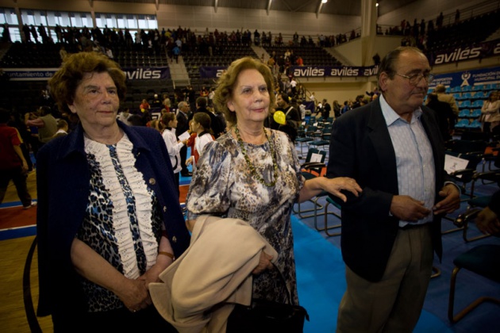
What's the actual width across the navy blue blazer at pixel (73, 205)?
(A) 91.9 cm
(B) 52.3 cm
B
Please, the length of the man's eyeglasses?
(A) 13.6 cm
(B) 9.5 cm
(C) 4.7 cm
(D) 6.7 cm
A
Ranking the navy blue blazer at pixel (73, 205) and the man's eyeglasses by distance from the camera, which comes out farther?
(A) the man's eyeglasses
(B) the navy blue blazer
A
